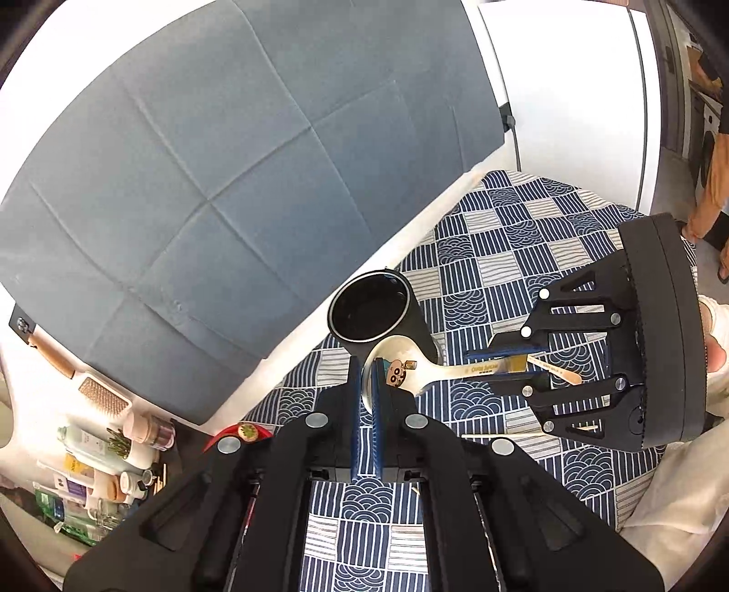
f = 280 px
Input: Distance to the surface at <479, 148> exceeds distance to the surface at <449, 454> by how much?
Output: 23.8 in.
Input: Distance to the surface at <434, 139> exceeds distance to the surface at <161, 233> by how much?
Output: 9.0 in.
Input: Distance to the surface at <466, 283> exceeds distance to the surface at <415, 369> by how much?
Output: 13.3 in.
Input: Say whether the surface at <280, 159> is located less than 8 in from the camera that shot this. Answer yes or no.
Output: No.
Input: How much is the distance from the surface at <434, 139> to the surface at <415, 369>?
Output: 23.6 in.
